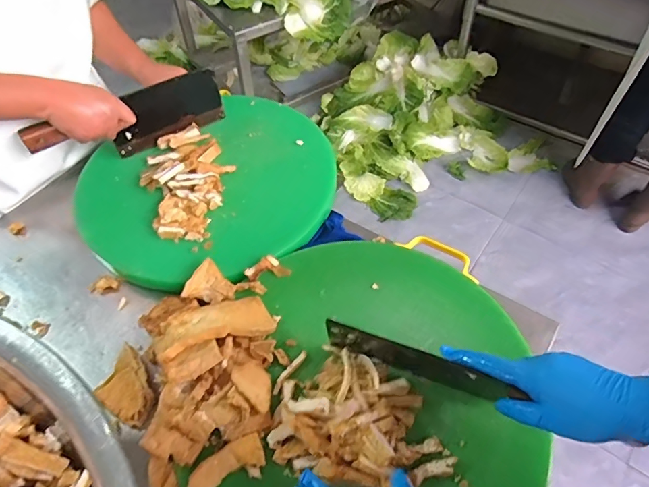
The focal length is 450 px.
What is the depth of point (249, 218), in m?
0.673
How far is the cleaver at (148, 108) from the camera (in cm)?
71.2
